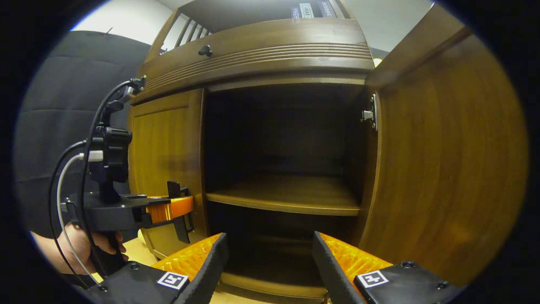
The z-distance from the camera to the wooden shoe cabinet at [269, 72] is 24.6 centimetres.
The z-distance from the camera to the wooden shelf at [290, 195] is 31.4 centimetres.
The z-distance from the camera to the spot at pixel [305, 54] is 22.2 centimetres.
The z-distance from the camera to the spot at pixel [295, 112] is 58.9 centimetres.
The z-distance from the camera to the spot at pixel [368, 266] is 7.1 centimetres.
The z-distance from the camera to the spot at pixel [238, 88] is 27.9 centimetres.
